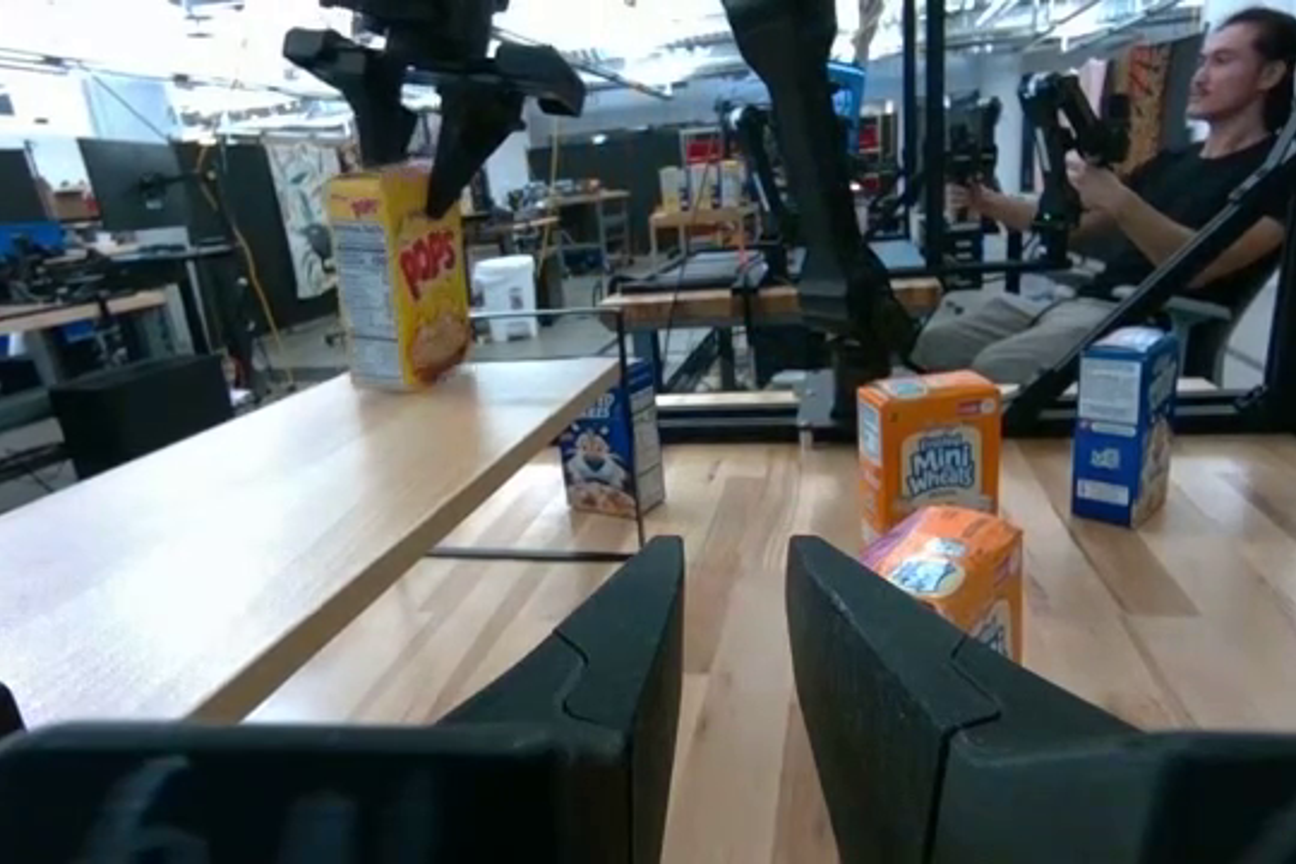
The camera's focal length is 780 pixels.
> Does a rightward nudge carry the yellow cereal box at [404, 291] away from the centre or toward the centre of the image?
toward the centre
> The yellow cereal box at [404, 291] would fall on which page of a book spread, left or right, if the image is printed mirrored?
right
